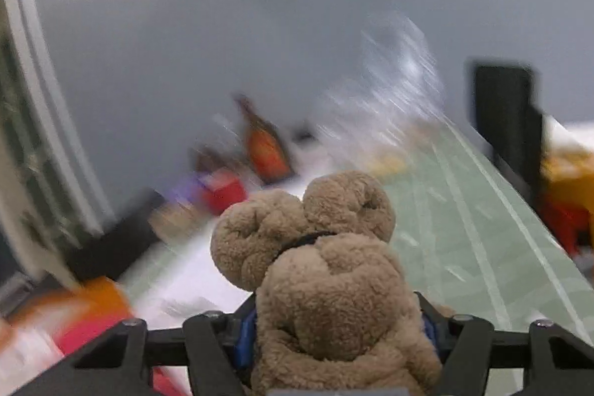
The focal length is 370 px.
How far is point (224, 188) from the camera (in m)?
0.83
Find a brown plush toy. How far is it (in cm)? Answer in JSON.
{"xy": [338, 310], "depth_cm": 8.5}
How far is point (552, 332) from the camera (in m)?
0.08
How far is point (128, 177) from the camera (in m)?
1.18
